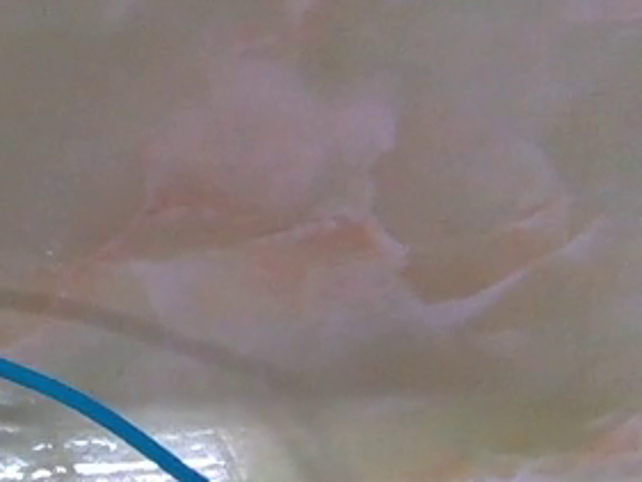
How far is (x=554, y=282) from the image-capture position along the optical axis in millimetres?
105

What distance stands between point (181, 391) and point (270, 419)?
0.42 inches

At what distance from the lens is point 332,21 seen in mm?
94

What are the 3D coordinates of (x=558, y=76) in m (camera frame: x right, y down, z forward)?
(0.026, -0.018, 0.098)

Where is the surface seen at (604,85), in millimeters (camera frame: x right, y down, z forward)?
(31, -17, 99)

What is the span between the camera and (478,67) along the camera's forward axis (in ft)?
0.319

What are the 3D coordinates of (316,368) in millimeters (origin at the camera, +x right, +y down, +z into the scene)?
(-1, 14, 104)

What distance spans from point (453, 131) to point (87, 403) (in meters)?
0.051

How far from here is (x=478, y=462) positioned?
0.110 metres

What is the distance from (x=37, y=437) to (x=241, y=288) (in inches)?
1.16

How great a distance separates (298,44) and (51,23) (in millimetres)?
26

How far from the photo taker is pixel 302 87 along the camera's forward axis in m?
0.095

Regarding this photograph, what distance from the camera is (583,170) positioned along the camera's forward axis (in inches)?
4.01

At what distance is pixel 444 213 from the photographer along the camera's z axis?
10.1 centimetres

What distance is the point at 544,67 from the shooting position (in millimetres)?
98

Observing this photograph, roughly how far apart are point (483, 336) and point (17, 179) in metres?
0.055

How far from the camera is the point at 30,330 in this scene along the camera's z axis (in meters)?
0.099

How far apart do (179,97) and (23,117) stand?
1.7 centimetres
